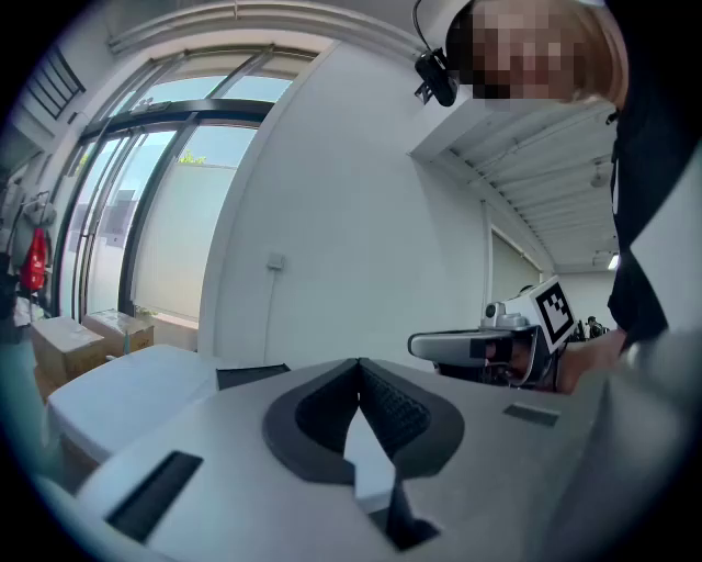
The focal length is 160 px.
**Question:** Say how far point x=222, y=233 is from point x=426, y=339. (in millimeters) Digits only.
**Answer:** 1036

**Question:** How much distance separates the camera from point x=307, y=293 in millimeters? Digits only.
**Answer:** 913

**Question:** How far is point x=487, y=200 beyond point x=222, y=233 as seen from the camera in millimeters? Digits only.
**Answer:** 812

**Question:** From this vantage point, how far off is point x=426, y=339 in millimeters? Digits only.
**Answer:** 157

**Question:** Please tell me the depth of point x=353, y=348 as seen from the camera. (in millimeters) Digits only.
**Answer:** 990

